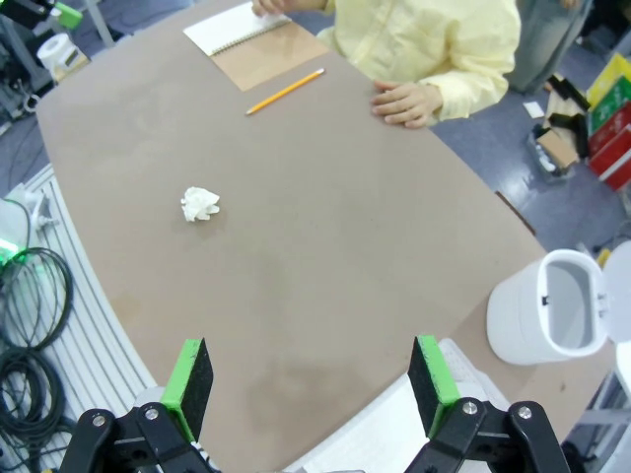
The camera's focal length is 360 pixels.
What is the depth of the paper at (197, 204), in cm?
54.0
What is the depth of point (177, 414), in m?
0.092
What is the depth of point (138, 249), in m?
0.499
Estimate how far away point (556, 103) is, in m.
1.833
